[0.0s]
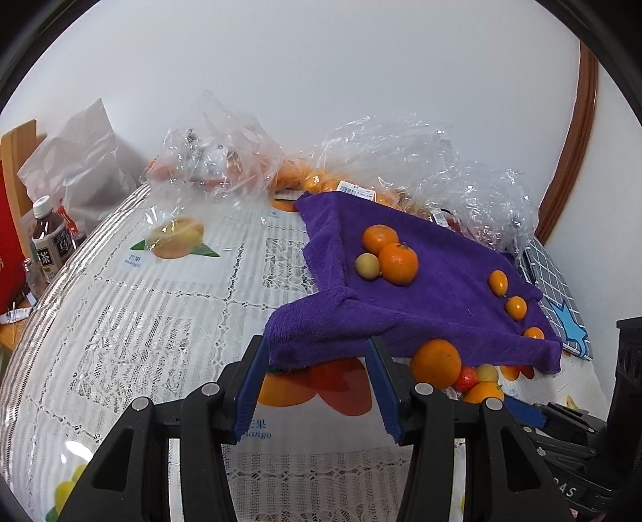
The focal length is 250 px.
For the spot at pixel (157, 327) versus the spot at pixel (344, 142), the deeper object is the spot at pixel (344, 142).
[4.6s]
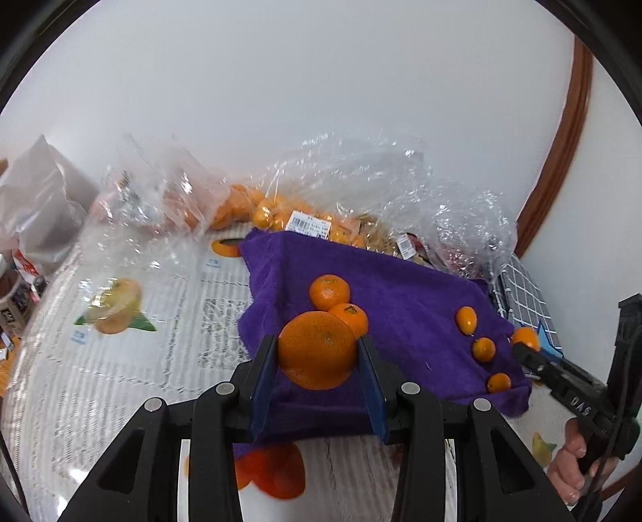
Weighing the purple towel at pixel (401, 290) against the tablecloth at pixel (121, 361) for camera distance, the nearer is the tablecloth.
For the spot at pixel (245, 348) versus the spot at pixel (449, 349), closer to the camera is the spot at pixel (245, 348).
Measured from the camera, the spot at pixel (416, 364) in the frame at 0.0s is 16.0 cm away.
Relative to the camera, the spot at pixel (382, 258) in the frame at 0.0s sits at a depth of 23.6 cm.
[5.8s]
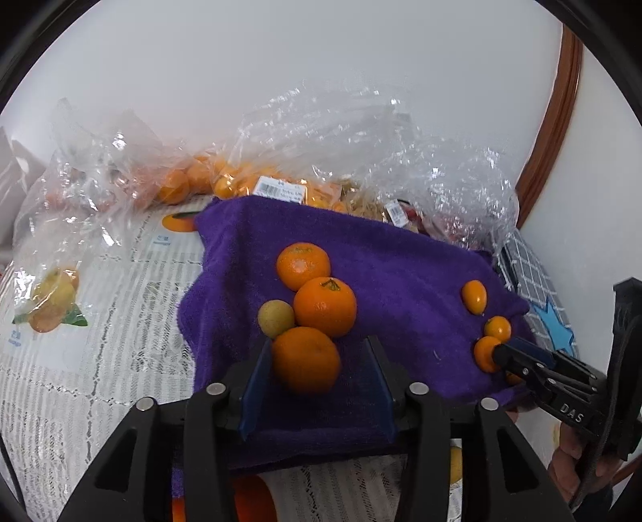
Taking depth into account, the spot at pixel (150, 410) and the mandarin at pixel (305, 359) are 7.6 cm apart.
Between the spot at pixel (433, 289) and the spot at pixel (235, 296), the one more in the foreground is the spot at pixel (235, 296).
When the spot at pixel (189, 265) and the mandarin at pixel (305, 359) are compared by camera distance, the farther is the spot at pixel (189, 265).
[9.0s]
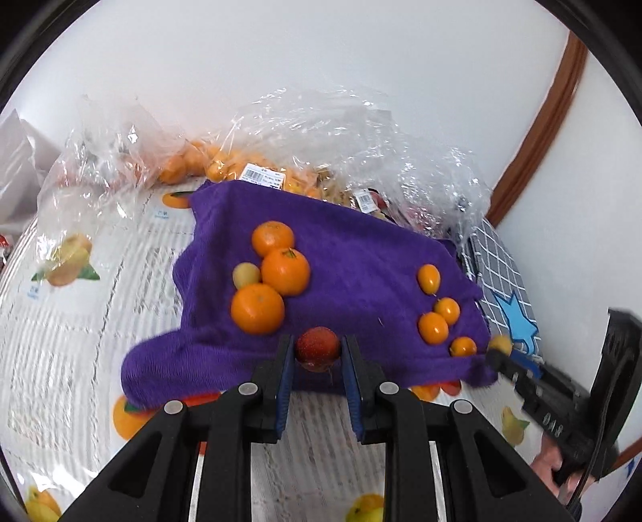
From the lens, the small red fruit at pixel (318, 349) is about 11.3 cm away.
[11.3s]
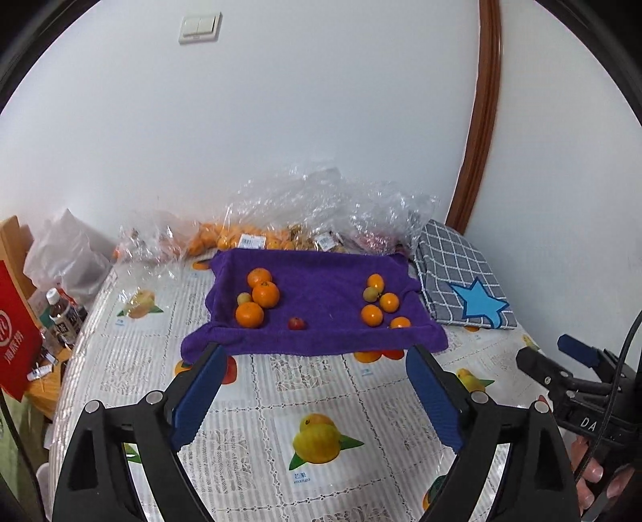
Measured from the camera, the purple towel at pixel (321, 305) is 40.8 cm away.
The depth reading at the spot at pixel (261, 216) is 52.5 cm.
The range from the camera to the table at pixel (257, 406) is 25.5 cm.
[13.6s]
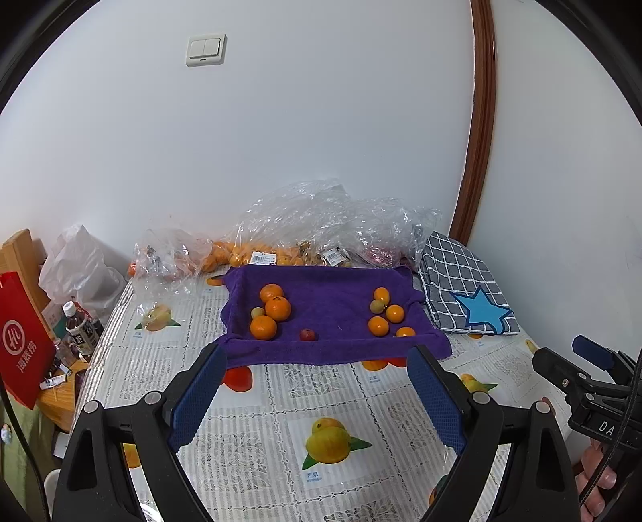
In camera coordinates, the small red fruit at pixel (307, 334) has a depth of 36.7 cm.
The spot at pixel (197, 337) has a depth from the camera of 35.7 cm.
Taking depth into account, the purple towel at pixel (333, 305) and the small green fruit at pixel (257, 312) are 14.4 cm apart.
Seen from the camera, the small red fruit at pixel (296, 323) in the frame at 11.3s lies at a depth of 34.4 cm.
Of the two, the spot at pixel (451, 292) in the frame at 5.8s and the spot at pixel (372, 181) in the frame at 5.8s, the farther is the spot at pixel (372, 181) in the frame at 5.8s.
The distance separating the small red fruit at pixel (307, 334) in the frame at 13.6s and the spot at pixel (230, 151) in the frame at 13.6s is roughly 44.4 cm.
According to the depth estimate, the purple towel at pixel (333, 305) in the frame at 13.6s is 45.9 cm from the camera.
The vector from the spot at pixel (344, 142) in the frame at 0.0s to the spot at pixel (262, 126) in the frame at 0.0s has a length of 15.1 cm.
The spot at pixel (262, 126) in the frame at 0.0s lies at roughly 37.7 cm from the camera.
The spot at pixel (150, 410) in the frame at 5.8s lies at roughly 5.9 cm from the camera.
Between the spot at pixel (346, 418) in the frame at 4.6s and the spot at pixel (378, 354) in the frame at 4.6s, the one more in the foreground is the spot at pixel (378, 354) in the frame at 4.6s.
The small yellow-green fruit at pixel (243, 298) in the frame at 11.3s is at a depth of 36.8 cm.
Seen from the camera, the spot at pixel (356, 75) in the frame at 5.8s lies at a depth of 27.7 cm.
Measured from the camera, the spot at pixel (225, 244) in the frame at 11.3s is 49.9 cm away.
